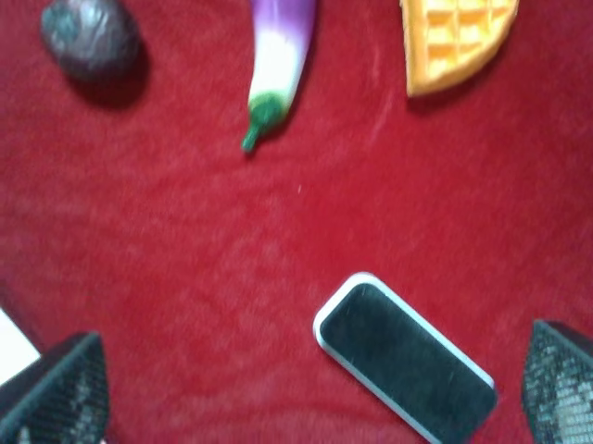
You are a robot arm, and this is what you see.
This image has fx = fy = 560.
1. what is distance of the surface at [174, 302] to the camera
Somewhere near 40.0 centimetres.
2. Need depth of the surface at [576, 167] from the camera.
41.6 centimetres, roughly.
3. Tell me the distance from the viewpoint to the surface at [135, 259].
I'd say 39.9 centimetres.
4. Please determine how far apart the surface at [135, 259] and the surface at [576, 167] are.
32.5 centimetres
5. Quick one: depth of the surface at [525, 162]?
It's roughly 41.4 centimetres from the lens.
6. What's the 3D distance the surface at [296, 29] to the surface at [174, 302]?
Looks like 20.4 centimetres.
